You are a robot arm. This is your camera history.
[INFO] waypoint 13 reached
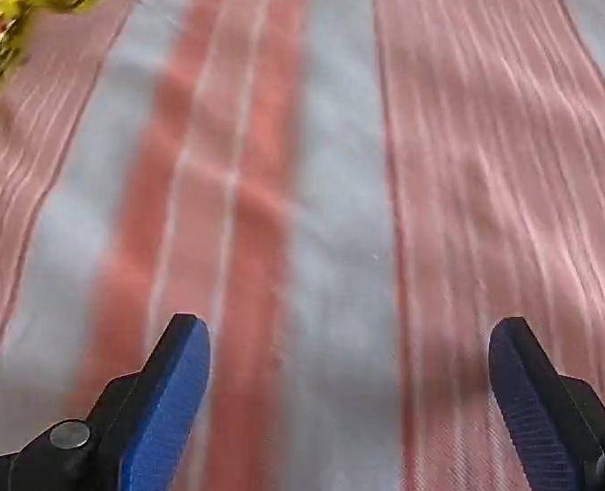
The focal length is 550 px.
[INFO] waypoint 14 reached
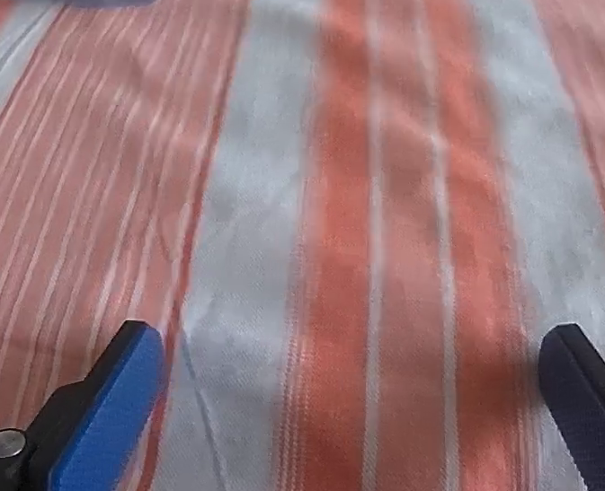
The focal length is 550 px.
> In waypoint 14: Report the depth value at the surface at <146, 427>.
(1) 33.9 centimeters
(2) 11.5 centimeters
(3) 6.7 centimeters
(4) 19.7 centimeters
2
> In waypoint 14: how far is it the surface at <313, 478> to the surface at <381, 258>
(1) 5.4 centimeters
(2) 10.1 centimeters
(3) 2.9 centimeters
1
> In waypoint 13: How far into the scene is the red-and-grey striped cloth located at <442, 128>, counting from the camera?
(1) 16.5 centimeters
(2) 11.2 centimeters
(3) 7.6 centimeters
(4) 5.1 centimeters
1
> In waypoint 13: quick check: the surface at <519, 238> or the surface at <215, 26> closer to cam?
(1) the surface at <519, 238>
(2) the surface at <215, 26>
1
